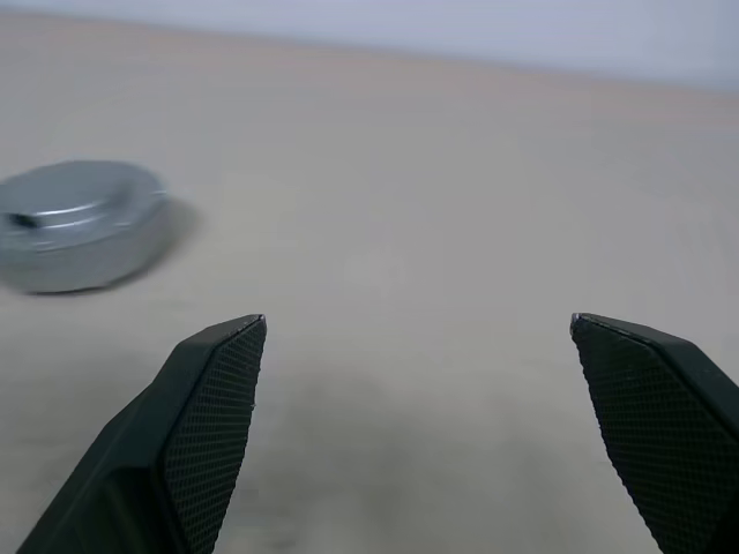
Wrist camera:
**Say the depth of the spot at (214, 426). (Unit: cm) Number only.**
7.3

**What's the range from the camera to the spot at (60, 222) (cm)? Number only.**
18.8

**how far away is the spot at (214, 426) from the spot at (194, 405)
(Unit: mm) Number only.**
9

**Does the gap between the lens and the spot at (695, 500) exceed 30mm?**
Yes

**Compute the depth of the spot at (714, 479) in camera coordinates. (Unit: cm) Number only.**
6.2

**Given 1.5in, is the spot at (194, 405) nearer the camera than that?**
No

